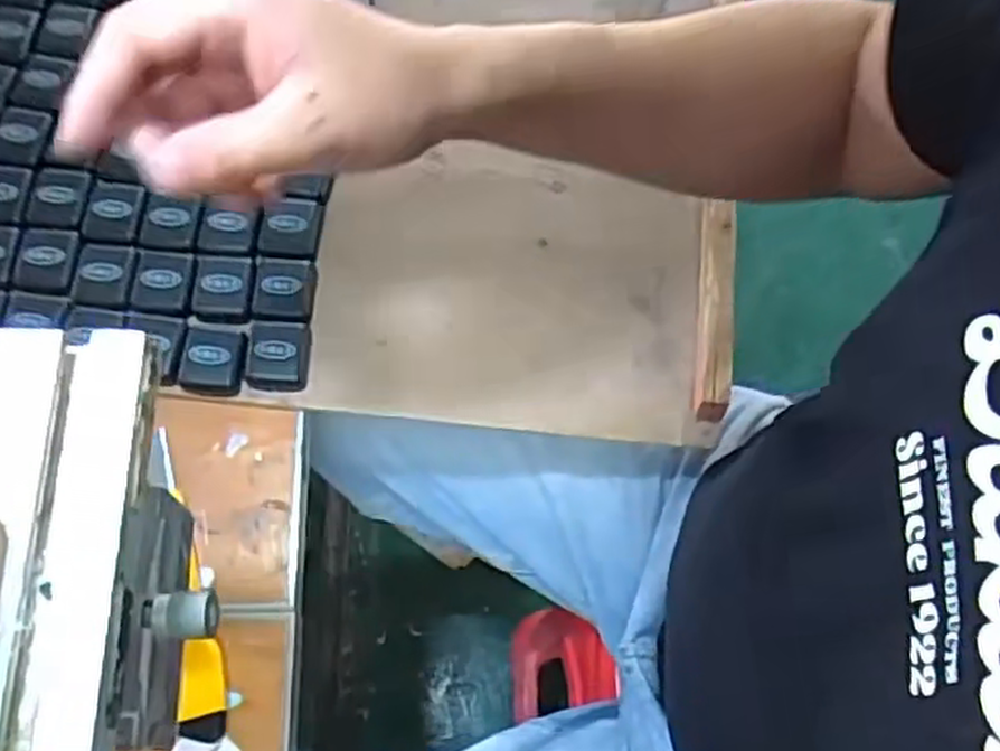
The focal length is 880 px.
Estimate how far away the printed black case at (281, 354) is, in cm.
55.7
